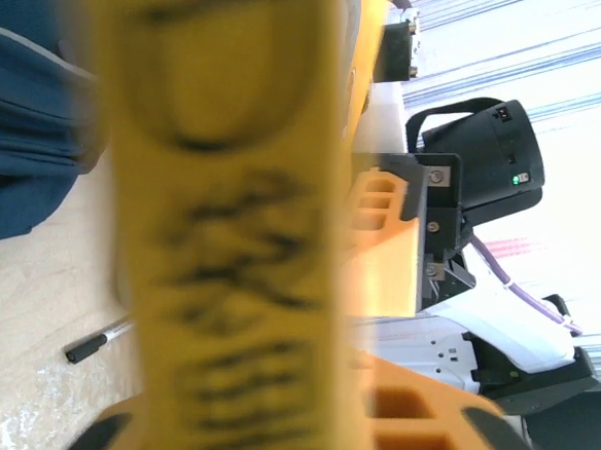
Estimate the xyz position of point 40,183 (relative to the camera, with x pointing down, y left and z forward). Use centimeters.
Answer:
(-3.3, 20.3, 30.4)

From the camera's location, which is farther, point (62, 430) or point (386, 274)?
point (62, 430)

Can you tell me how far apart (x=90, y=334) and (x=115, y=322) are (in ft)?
0.114

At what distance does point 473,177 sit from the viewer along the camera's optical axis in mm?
241

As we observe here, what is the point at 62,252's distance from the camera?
0.359m

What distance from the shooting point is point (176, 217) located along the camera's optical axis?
4.1cm

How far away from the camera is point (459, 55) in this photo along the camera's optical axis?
1262mm

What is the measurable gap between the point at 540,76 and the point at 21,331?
1.387 metres

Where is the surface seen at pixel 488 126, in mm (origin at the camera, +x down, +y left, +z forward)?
(-58, -111, 239)

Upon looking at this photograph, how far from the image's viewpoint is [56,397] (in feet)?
1.080

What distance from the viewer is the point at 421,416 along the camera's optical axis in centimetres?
6.5

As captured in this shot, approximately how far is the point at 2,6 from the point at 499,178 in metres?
0.356

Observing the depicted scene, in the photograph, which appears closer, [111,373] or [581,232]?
[111,373]

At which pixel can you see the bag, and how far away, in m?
[13, 126], 0.264 m

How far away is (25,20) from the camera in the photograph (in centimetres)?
28.8

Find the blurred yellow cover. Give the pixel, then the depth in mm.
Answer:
[230, 229], 42 mm

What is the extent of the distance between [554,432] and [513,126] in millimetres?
529

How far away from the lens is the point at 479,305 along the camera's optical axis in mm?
340

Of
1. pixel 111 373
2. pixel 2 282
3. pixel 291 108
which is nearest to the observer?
pixel 291 108
